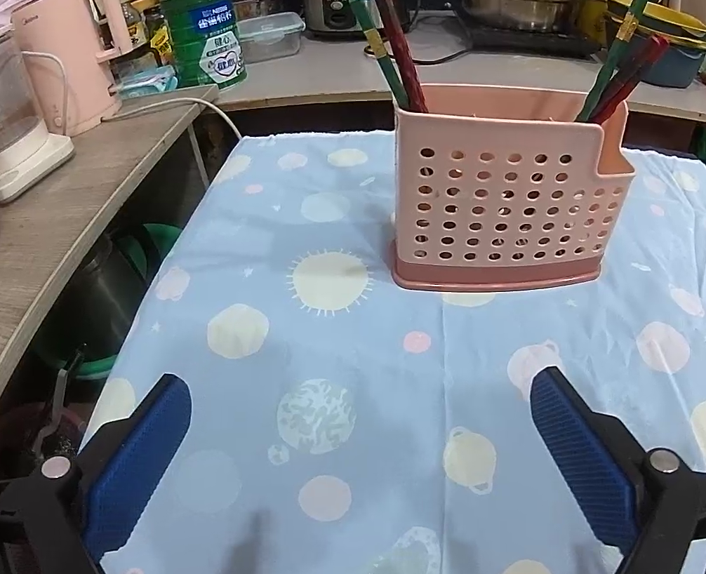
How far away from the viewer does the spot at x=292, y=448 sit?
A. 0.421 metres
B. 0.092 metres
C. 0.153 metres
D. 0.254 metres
D
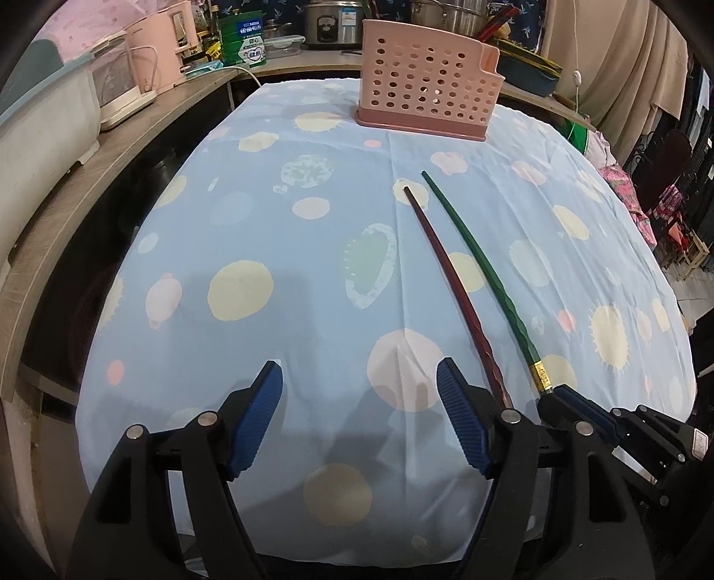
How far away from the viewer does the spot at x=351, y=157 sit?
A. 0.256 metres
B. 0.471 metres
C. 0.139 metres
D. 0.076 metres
A
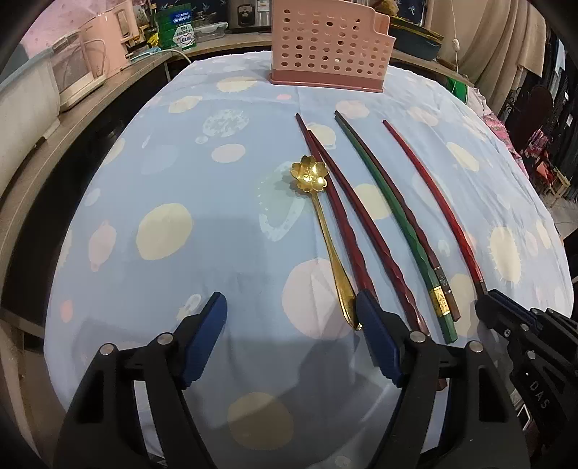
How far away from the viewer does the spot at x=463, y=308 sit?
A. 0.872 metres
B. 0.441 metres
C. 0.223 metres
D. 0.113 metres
D
